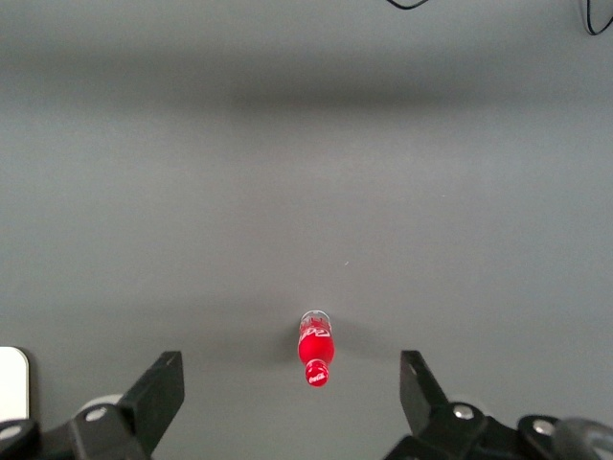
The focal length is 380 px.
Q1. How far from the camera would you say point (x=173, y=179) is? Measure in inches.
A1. 24.3 inches.

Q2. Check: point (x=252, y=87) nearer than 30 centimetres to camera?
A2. No.

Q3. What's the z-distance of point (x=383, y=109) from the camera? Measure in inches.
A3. 23.9 inches.

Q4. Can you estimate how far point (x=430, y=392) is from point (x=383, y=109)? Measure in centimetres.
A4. 55.5 centimetres.

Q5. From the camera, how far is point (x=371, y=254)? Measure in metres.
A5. 0.629 metres.

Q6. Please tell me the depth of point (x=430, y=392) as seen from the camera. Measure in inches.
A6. 4.4 inches.

